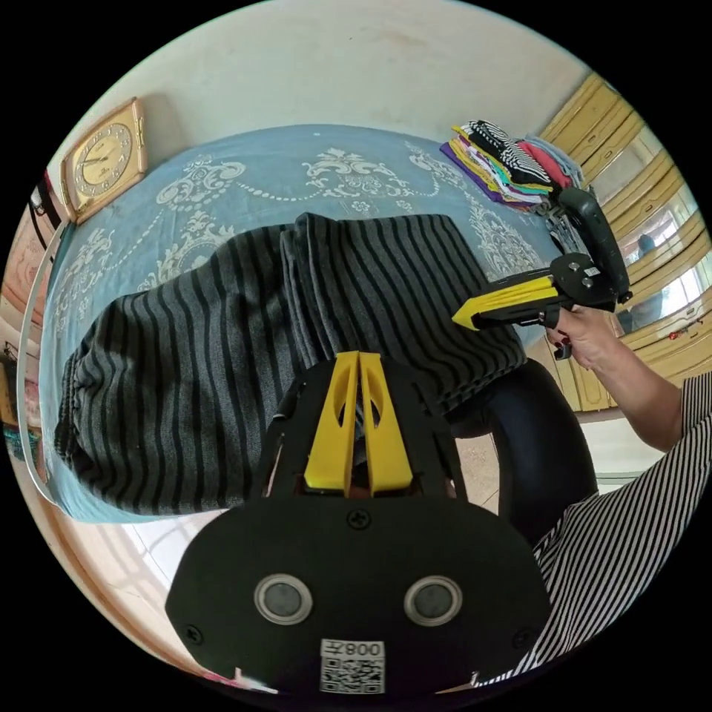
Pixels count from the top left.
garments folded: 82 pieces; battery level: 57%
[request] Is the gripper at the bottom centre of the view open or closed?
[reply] The gripper is closed or very nearly closed.
[request] Identify the one closer to the camera: the spot at pixel (279, 259) or the black striped pants seen at (222, 348).
[reply] black striped pants seen at (222, 348)
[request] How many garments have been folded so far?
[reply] 82 pieces
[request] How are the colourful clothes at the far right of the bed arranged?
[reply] Folded and stacked in a pile
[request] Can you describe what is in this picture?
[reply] A fisheye view shows a black and yellow gripper in front of a grey and black striped garment on a bed with a blue patterned cover, with a clock, a pile of clothes and a person holding a second gripper nearby.
